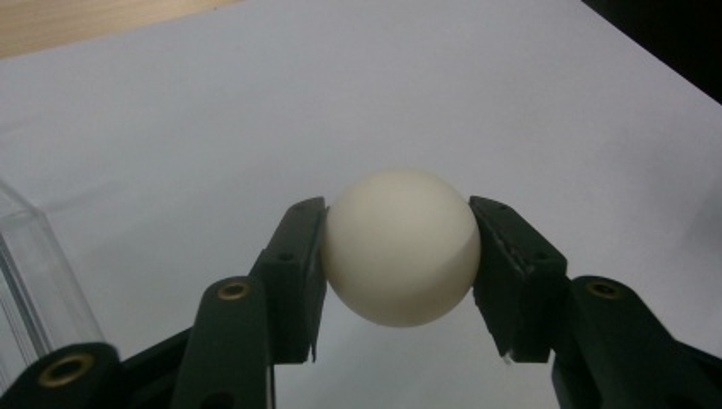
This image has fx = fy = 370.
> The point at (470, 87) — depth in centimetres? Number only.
32.9
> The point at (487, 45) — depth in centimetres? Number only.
36.5
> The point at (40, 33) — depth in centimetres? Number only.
27.1
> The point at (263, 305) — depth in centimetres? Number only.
6.5
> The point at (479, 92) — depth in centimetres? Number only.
32.8
